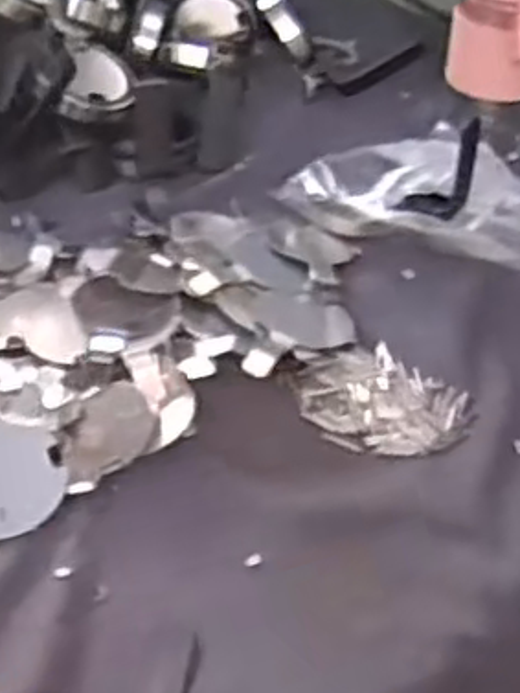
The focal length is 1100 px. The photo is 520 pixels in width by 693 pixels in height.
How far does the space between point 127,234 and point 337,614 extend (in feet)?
0.927

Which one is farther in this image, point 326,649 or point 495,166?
point 495,166

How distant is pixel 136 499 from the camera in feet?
1.664

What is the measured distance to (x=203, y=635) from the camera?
465 mm

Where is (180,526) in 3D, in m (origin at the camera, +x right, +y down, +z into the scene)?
(-0.034, 0.078, 0.497)

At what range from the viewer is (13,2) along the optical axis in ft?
2.076

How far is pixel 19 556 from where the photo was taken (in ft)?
1.612

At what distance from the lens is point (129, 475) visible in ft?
1.695

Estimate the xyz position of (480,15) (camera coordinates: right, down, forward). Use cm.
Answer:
(14.3, -21.4, 69.3)

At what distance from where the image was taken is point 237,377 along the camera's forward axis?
563 mm

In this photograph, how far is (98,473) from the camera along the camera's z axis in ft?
1.680

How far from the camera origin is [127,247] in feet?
2.162

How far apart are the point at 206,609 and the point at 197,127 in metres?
0.369

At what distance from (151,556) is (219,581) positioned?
0.105 ft

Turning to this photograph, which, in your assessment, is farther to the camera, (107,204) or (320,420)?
(107,204)

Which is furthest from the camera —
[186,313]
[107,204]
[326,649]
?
[107,204]

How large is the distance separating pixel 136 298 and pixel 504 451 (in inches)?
8.15

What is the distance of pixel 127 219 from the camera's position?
659 millimetres

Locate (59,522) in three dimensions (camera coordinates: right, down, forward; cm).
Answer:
(-8.7, 7.6, 50.1)

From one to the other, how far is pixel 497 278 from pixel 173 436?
22.2 centimetres

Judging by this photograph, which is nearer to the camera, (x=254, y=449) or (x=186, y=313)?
(x=254, y=449)

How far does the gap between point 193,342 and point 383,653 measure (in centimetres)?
19.8

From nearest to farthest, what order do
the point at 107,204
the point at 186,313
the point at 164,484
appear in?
the point at 164,484 < the point at 186,313 < the point at 107,204
